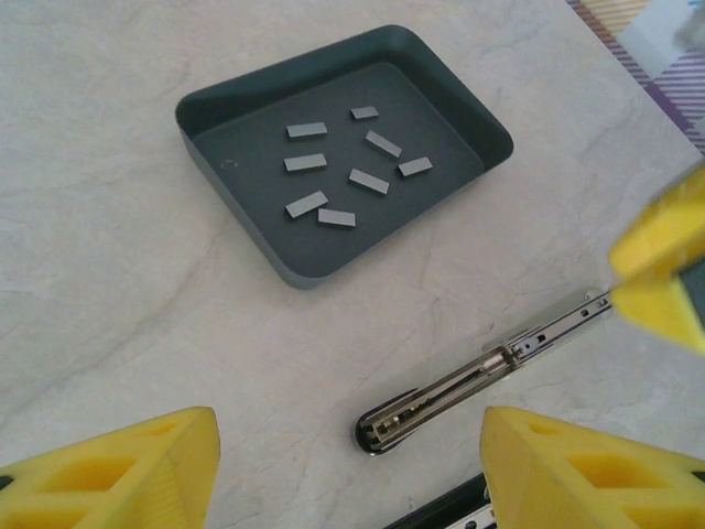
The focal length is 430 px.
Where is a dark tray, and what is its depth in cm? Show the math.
Position in the image: (234, 121)
Edges: (293, 58), (404, 225)
Size in the image = sqrt((404 - 293)^2 + (225 - 58)^2) = 201 px
True size ≈ 18.1 cm
Depth = focal length * true size / size in the image = 430 * 18.1 / 201 = 38.7 cm
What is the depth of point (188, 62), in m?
0.41
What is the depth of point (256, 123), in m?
0.39
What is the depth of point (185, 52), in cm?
40.9
